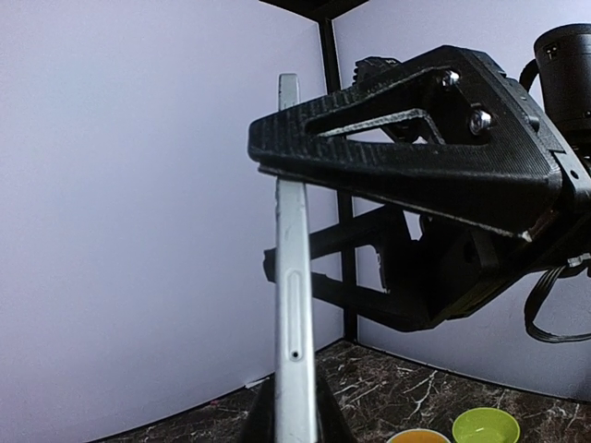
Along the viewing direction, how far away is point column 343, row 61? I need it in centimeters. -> 81.0 centimeters
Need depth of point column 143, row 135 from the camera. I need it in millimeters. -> 541 millimeters
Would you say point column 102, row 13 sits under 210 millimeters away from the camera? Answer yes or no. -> no
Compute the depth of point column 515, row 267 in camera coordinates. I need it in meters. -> 0.097 meters
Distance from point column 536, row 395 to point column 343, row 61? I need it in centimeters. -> 95.0 centimeters
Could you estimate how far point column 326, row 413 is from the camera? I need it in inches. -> 2.7 inches
